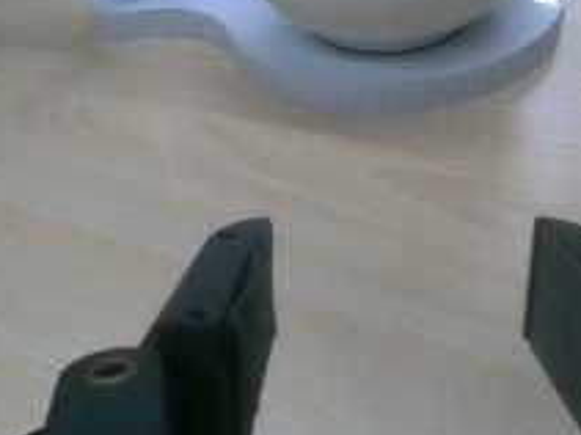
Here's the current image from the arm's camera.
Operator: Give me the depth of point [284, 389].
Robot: 171 millimeters or so.
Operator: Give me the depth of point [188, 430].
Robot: 74 millimeters or so.
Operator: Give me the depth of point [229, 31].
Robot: 297 millimeters or so.
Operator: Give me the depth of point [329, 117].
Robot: 257 millimeters or so.
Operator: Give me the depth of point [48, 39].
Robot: 354 millimeters or so.
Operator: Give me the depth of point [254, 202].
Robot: 227 millimeters or so.
